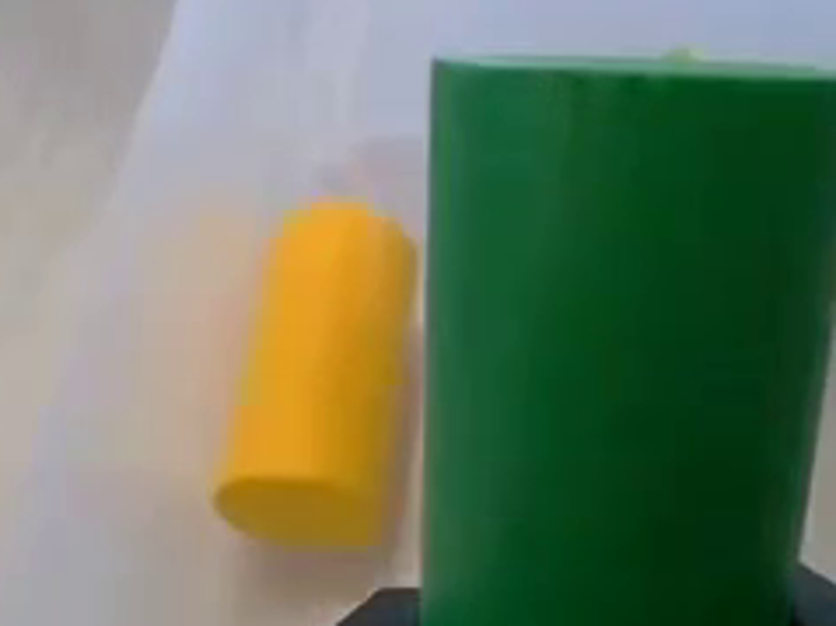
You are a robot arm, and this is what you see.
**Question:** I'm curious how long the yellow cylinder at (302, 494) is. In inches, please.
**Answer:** Roughly 2.6 inches.

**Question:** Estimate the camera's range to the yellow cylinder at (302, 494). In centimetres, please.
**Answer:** Roughly 19.3 centimetres.

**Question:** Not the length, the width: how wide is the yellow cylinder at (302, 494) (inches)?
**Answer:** Roughly 1.1 inches.

